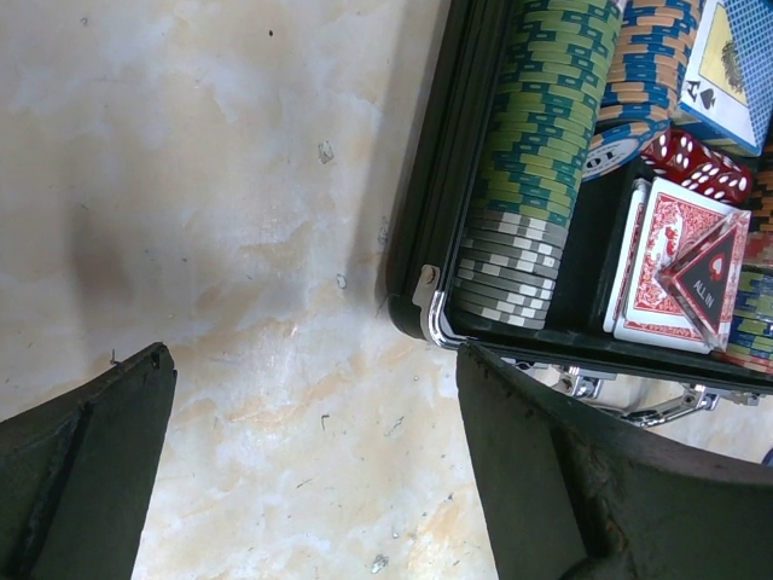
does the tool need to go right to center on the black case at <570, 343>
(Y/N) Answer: Y
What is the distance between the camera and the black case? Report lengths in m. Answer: 0.198 meters
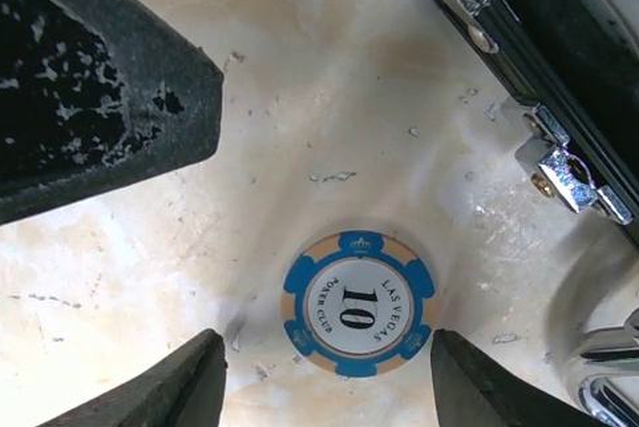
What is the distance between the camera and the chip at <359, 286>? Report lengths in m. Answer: 0.148 meters
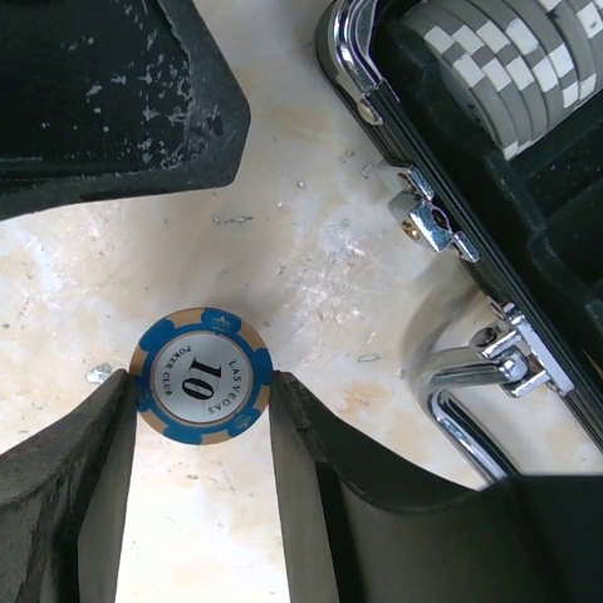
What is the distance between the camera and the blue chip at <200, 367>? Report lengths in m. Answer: 0.147 meters
